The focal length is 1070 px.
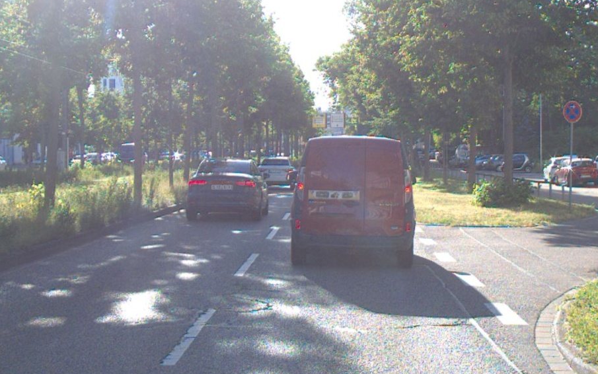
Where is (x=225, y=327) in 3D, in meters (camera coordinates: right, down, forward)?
(-0.65, 1.20, 9.62)

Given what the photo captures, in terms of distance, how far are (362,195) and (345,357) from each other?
239 inches

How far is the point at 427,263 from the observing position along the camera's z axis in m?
15.4

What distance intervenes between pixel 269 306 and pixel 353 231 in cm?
309

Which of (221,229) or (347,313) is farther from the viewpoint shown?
(221,229)

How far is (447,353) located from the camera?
27.9 feet

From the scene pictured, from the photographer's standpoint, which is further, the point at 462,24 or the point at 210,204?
the point at 462,24

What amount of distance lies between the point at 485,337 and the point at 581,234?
12544 millimetres

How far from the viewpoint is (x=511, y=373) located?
7724 millimetres

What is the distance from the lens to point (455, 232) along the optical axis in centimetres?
2152

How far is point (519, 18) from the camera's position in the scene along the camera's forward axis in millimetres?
30756

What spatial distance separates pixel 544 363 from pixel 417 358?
3.18ft

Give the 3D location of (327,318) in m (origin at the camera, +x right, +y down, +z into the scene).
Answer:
(0.27, 1.18, 10.13)

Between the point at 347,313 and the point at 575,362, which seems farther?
the point at 347,313

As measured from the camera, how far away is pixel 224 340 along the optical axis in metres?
8.84

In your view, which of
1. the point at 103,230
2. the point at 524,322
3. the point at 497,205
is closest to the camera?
the point at 524,322

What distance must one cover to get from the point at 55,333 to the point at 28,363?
4.37 ft

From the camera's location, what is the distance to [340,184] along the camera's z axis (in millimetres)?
14158

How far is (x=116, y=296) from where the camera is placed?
1160 centimetres

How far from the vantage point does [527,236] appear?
2038 centimetres

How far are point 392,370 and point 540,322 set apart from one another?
273 cm

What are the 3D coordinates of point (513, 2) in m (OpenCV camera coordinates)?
(5.79, -4.74, 28.44)

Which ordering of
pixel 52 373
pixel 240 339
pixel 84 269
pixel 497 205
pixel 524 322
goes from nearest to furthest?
1. pixel 52 373
2. pixel 240 339
3. pixel 524 322
4. pixel 84 269
5. pixel 497 205
